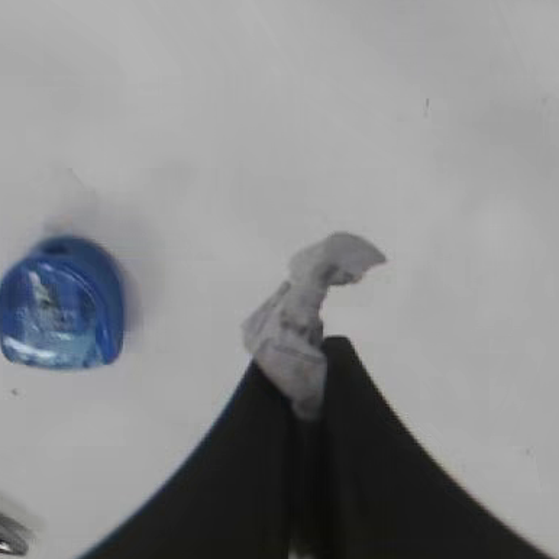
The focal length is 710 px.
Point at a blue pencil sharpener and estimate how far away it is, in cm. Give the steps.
Location: (61, 296)
Opposite edges: (60, 238), (60, 368)
Size in the image = 368 - 238 = 130 px
Real size ≈ 4.2 cm
Depth = focal length * real size / size in the image = 710 * 4.2 / 130 = 22.9 cm
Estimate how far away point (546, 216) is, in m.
0.224
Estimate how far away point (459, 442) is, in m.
0.251
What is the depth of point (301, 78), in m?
0.212
